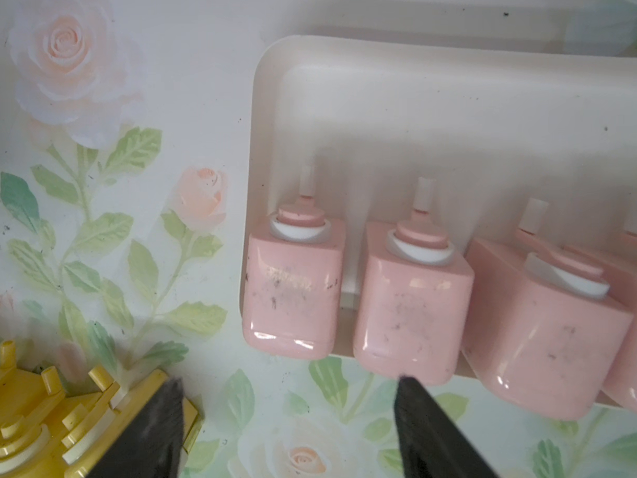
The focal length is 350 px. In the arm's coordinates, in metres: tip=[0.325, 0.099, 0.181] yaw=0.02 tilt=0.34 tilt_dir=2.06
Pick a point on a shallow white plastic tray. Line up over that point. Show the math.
Shallow white plastic tray: at (586, 133)
Going straight down, the gripper lands at: (319, 264)
Error right in the image ≈ 0.165 m
Error up in the image ≈ 0.065 m
Image right, in the arm's axes = (cos(yaw), sin(yaw)) = (cos(0.02), sin(0.02)) = (1.000, 0.020)
Image up, in the arm's axes = (-sin(yaw), cos(yaw)) = (-0.020, 1.000)
Move = error right · image right + error up · image up = 0.165 · (1.000, 0.020) + 0.065 · (-0.020, 1.000) = (0.164, 0.068) m
New position = tip + move = (0.325, 0.099) + (0.164, 0.068) = (0.489, 0.167) m
Length of the move = √(0.164² + 0.068²) = 0.178 m
Lined up before the move (within 0.02 m)? 0.178 ≥ 0.02, so no
